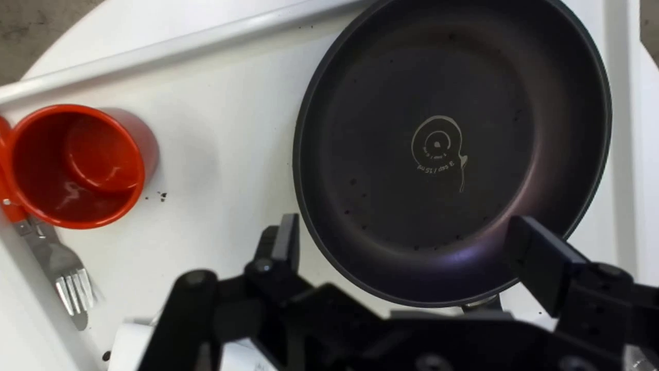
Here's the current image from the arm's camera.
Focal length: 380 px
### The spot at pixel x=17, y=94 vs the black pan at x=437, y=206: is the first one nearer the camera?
Yes.

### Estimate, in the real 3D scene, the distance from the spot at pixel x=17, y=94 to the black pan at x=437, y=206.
About 0.401 m.

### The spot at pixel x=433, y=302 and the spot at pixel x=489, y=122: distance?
About 0.187 m.

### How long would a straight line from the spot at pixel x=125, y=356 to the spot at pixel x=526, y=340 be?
About 0.386 m.

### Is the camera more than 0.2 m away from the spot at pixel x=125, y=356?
Yes.

